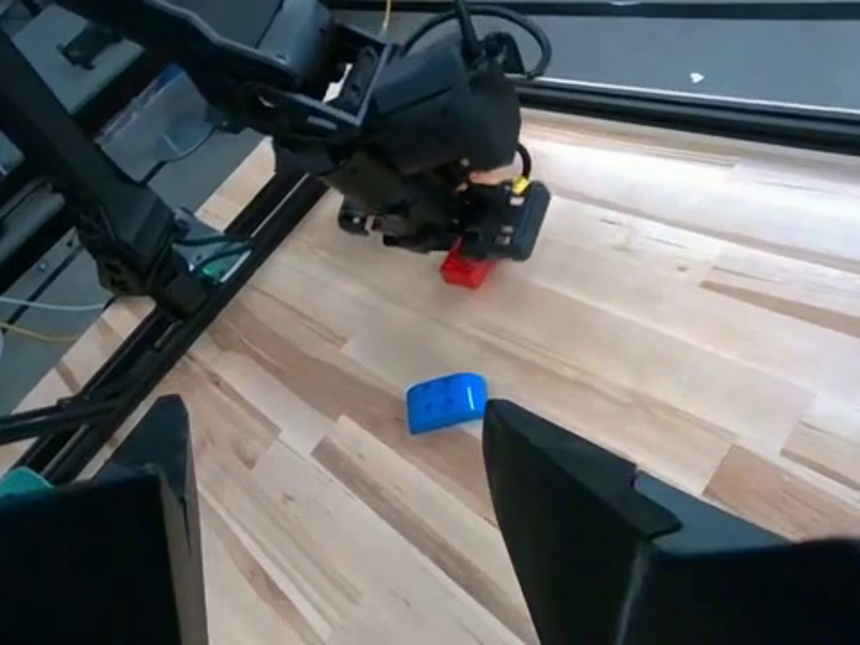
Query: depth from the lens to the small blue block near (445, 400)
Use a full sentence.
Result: The camera sees the small blue block near (445, 400) at a depth of 17 inches.
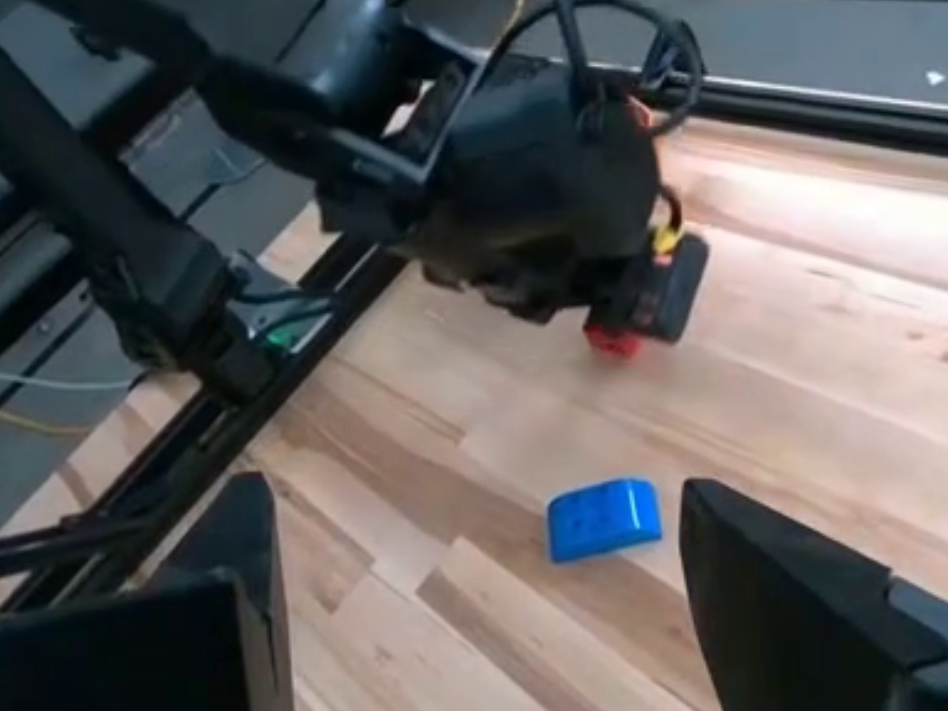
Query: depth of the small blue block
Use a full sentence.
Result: The camera sees the small blue block at a depth of 17 inches.
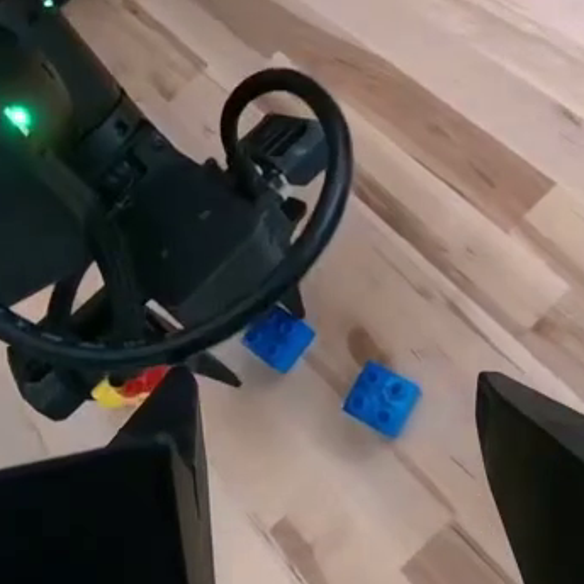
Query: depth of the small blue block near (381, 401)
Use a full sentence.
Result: The camera sees the small blue block near (381, 401) at a depth of 12 inches.
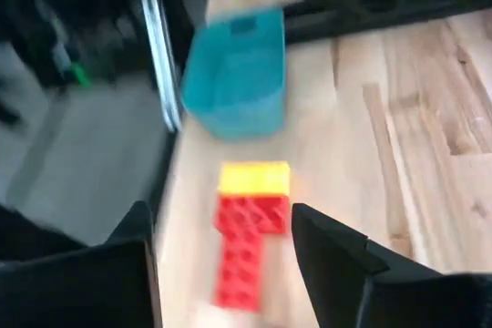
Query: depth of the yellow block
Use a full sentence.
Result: The camera sees the yellow block at a depth of 11 inches.
